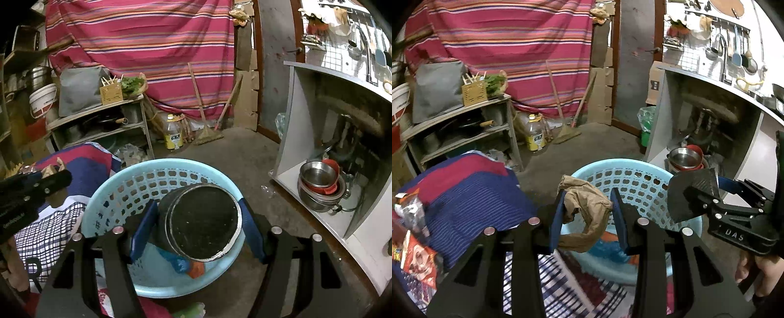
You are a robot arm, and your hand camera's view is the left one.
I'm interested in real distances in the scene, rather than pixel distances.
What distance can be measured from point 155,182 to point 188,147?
1.085 meters

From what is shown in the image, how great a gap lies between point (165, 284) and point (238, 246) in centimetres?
24.0

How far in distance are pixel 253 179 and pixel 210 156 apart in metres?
0.419

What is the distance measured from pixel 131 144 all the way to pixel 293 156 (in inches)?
44.82

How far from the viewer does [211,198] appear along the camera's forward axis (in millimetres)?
109

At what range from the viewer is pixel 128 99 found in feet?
2.724

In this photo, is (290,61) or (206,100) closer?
(290,61)

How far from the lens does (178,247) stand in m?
0.088

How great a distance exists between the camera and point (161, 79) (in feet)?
3.981

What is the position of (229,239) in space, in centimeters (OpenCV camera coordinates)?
(2.4, 5.7, 9.7)

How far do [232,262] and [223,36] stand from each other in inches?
67.66

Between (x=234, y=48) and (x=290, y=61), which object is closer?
(x=290, y=61)

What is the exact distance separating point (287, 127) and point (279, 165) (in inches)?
8.48

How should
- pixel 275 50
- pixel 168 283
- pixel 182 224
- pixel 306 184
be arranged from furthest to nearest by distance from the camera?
pixel 275 50, pixel 306 184, pixel 168 283, pixel 182 224

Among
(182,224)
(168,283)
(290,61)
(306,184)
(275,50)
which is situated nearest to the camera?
(182,224)

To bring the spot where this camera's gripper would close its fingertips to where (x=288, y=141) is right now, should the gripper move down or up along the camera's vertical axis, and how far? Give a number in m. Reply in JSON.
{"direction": "up", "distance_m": 0.134}

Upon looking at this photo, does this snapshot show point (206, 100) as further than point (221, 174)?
Yes

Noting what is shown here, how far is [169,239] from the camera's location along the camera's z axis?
0.091 meters

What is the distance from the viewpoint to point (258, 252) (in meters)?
0.065

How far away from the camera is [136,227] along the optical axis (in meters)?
0.077

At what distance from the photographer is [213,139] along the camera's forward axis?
4.831ft

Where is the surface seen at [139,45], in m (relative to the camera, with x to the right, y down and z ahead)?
(-0.492, -0.986, 0.938)

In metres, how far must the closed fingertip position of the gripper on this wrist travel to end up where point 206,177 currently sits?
0.154

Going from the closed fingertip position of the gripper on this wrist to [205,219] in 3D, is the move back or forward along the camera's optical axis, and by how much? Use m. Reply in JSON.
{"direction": "back", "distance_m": 0.025}

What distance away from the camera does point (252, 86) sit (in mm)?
1424

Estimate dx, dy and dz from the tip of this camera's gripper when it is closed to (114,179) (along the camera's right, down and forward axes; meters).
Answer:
(-0.154, -0.001, 0.120)

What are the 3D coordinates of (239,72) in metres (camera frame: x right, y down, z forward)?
(0.478, -0.985, 1.431)
